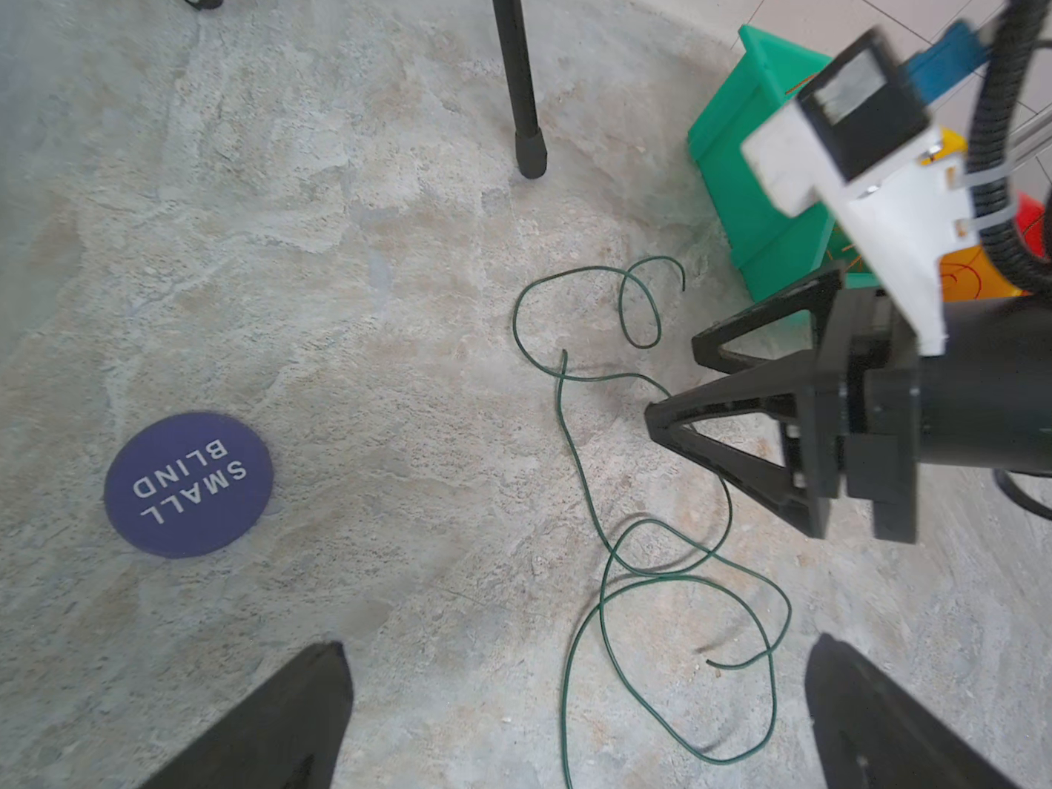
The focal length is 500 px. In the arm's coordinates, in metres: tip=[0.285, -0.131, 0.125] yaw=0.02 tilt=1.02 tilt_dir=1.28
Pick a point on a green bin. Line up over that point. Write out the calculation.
Green bin: pixel (781, 248)
Where the gripper would land: (445, 658)
Offset right in the picture ≈ 0.179 m
Offset up in the picture ≈ 0.218 m
Picture right, in the arm's axes = (cos(yaw), sin(yaw)) = (cos(0.02), sin(0.02)) = (1.000, 0.020)
Picture up, in the arm's axes = (-sin(yaw), cos(yaw)) = (-0.020, 1.000)
Move = offset right · picture right + offset up · picture up = 0.179 · (1.000, 0.020) + 0.218 · (-0.020, 1.000) = (0.175, 0.222) m
Target = tip + move = (0.285, -0.131) + (0.175, 0.222) = (0.460, 0.091) m
Distance to move = √(0.175² + 0.222²) = 0.283 m
Lined up to begin with (within 0.02 m)? 0.283 ≥ 0.02, so no
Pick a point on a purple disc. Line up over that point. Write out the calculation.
Purple disc: pixel (193, 474)
Where the gripper would land: (445, 658)
Offset right in the picture ≈ -0.095 m
Offset up in the picture ≈ 0.054 m
Picture right, in the arm's axes = (cos(yaw), sin(yaw)) = (cos(0.02), sin(0.02)) = (1.000, 0.020)
Picture up, in the arm's axes = (-sin(yaw), cos(yaw)) = (-0.020, 1.000)
Move = offset right · picture right + offset up · picture up = -0.095 · (1.000, 0.020) + 0.054 · (-0.020, 1.000) = (-0.096, 0.052) m
Target = tip + move = (0.285, -0.131) + (-0.096, 0.052) = (0.189, -0.079) m
Distance to move = √((-0.096)² + 0.052²) = 0.109 m
Lined up to begin with (within 0.02 m)? 0.109 ≥ 0.02, so no
